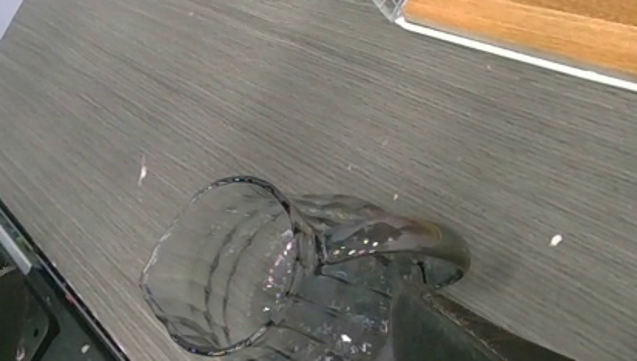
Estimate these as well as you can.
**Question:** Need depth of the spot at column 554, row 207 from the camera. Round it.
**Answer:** ~31 cm

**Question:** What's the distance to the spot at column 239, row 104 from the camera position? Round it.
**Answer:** ~44 cm

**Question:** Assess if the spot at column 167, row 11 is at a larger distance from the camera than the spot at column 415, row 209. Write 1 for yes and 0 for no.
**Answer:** 1

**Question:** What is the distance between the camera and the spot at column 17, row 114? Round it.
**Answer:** ~59 cm

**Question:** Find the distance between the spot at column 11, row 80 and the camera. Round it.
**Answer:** ~62 cm

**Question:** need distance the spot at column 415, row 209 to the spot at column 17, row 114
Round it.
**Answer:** ~42 cm

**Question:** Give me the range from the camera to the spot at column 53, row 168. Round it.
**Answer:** ~53 cm

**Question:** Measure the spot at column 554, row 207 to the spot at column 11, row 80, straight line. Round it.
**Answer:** ~52 cm

